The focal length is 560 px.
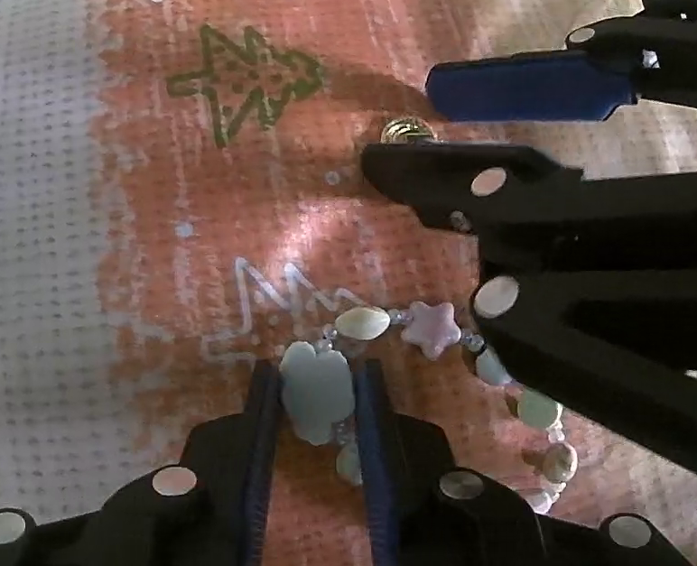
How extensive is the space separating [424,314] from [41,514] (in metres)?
0.102

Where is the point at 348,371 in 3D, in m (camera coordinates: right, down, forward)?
(0.000, 0.019, 0.121)

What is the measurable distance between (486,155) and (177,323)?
0.076 m

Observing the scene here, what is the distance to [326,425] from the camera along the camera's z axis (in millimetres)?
120

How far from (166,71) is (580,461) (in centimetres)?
15.0

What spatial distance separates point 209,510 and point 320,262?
71 millimetres

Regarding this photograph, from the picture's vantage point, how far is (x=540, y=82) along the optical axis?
120 millimetres

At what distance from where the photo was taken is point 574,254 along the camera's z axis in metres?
0.079

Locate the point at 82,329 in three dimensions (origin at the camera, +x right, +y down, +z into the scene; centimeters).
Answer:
(-6.1, 1.2, 11.7)

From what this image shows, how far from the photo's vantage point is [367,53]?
0.146 metres

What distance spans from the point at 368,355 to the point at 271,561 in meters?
0.053

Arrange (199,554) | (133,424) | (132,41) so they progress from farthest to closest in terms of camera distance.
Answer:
(132,41) > (133,424) > (199,554)

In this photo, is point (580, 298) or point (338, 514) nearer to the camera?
point (580, 298)

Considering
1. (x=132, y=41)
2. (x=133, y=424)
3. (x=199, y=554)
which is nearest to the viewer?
(x=199, y=554)

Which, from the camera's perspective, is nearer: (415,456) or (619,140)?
(415,456)

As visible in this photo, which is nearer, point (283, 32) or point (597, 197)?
point (597, 197)

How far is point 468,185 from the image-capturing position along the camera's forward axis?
10.6 centimetres

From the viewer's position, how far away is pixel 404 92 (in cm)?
14.6

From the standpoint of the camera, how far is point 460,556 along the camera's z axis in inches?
2.55

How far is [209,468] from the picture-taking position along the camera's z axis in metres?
0.079

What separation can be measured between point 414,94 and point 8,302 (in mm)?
119

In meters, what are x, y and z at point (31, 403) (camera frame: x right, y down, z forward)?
(-0.072, 0.029, 0.111)

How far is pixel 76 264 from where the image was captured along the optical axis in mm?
120
